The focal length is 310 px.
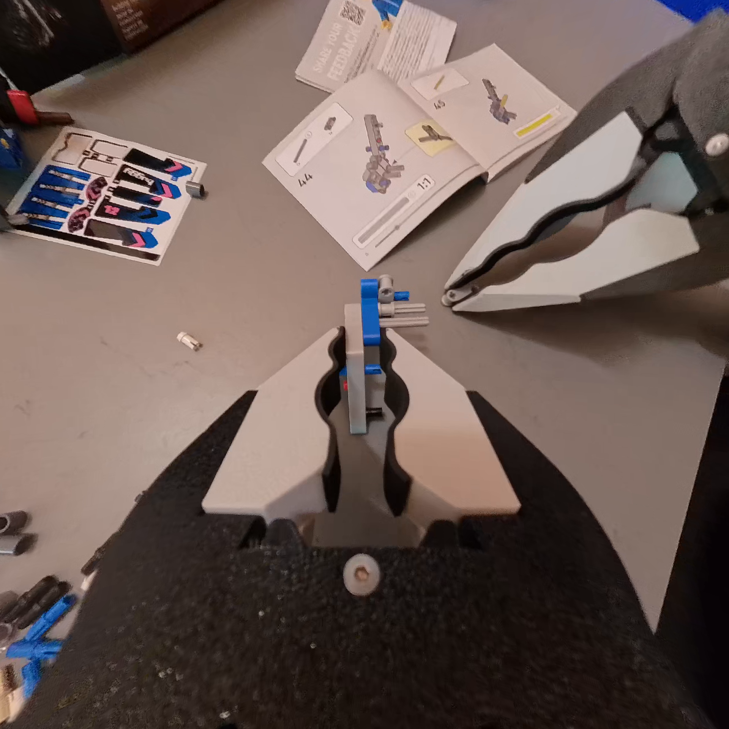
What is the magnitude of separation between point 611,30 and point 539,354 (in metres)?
0.40

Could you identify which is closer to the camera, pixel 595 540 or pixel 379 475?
pixel 595 540

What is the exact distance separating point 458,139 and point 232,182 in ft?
0.54

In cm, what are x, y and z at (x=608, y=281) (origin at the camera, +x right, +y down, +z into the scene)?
(10.9, -3.7, 13.7)

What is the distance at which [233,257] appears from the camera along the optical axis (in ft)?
0.59

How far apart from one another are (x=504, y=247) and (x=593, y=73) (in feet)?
0.97

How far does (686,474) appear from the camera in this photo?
0.18 meters

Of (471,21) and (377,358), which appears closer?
(377,358)

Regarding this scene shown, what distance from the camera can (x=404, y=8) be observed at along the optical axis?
0.26 m

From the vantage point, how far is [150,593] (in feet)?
0.17

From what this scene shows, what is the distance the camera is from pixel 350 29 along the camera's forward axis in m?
0.25

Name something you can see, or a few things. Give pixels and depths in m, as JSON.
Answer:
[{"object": "open instruction booklet", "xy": [414, 158], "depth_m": 0.195}, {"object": "sticker sheet", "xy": [106, 193], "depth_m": 0.178}]

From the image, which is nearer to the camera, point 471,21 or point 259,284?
point 259,284

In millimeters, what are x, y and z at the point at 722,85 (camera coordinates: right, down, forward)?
(126, -98, 108)

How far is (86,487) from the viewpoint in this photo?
5.31 inches

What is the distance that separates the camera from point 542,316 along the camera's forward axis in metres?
0.20

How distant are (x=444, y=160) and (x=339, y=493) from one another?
0.681ft

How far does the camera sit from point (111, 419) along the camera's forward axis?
0.474 feet
